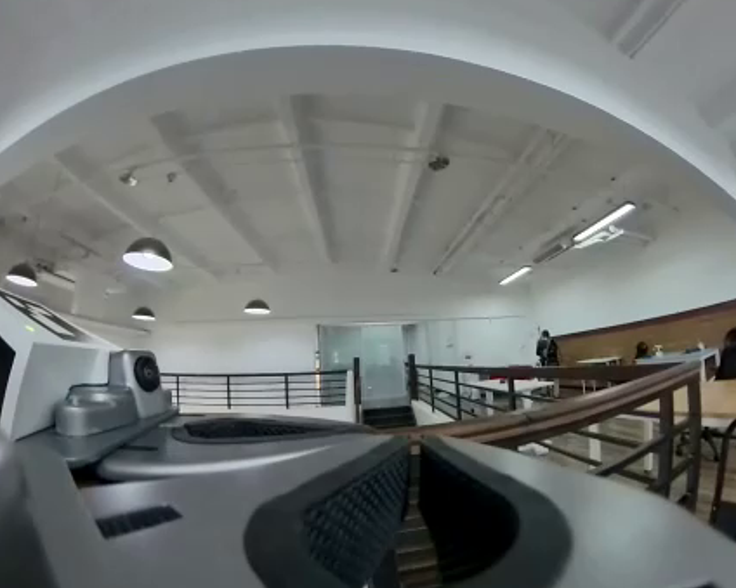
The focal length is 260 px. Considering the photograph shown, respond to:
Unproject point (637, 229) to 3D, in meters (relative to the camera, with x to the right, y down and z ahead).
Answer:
(4.653, -1.227, 3.120)

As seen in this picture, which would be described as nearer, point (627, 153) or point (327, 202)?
point (627, 153)

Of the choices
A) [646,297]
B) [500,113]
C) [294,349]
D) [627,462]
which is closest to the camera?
[627,462]

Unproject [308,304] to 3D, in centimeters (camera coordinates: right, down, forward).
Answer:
(-152.1, 25.7, 668.0)

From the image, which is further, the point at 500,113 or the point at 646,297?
the point at 646,297

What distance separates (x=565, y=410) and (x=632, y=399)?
0.29 metres

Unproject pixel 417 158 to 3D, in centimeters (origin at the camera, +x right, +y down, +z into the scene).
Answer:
(58.1, -171.5, 307.8)

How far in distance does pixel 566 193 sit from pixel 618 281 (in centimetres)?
238.9

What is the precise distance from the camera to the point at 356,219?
4938 millimetres

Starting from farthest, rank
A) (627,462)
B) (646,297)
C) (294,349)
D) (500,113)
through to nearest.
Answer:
(294,349) → (646,297) → (500,113) → (627,462)

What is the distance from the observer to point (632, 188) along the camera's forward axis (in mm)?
2674

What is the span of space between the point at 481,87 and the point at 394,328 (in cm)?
604.9

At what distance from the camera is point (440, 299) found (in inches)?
260.84

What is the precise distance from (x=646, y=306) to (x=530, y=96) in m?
5.06

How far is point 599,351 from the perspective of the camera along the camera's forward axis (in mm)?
4286

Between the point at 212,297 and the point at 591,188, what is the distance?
8.43 m

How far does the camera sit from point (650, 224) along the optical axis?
3.02 meters

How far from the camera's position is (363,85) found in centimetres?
92.1

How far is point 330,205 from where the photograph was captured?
4521 millimetres

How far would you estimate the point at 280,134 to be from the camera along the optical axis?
2.95 m

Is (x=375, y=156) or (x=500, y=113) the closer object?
(x=500, y=113)

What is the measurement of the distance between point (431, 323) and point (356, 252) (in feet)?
8.46

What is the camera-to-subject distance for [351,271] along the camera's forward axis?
268.86 inches
